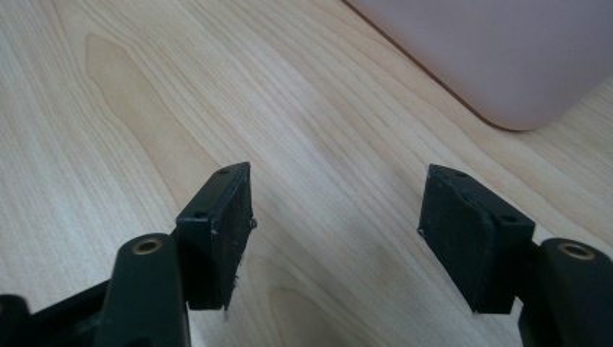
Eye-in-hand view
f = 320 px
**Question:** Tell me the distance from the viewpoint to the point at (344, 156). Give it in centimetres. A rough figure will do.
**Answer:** approx. 14 centimetres

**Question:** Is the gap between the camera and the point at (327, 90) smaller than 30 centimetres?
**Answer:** yes

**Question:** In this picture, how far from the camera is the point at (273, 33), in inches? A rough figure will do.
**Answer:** approx. 7 inches

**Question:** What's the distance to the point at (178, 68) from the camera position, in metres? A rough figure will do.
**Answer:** approx. 0.17 metres

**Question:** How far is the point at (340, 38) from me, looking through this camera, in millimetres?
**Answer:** approx. 180 millimetres

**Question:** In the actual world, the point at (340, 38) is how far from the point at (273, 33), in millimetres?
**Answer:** approx. 38 millimetres

